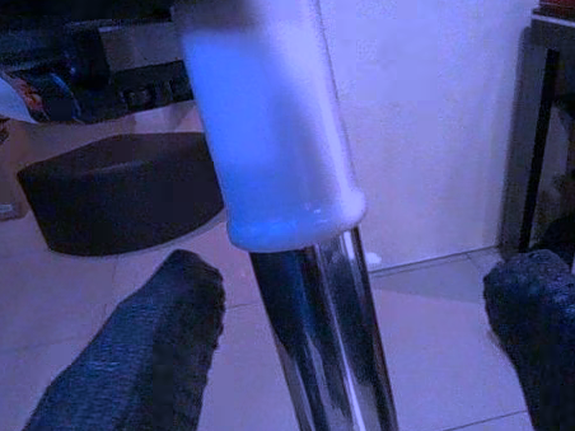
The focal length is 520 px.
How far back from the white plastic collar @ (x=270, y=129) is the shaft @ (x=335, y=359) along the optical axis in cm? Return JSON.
{"value_cm": 2.1}
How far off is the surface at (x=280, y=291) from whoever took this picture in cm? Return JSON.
{"value_cm": 9.5}
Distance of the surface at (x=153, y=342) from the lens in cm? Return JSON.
{"value_cm": 7.3}
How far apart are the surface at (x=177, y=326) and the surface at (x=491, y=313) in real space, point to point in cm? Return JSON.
{"value_cm": 6.1}
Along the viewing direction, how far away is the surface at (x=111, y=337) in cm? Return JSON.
{"value_cm": 7.4}
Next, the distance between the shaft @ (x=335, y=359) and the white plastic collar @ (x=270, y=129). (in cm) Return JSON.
{"value_cm": 4.9}
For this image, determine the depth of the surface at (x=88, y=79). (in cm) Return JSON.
{"value_cm": 10.1}
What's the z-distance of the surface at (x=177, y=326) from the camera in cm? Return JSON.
{"value_cm": 8.4}
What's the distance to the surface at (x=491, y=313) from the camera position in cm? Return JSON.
{"value_cm": 9.9}
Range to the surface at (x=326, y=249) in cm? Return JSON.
{"value_cm": 9.3}
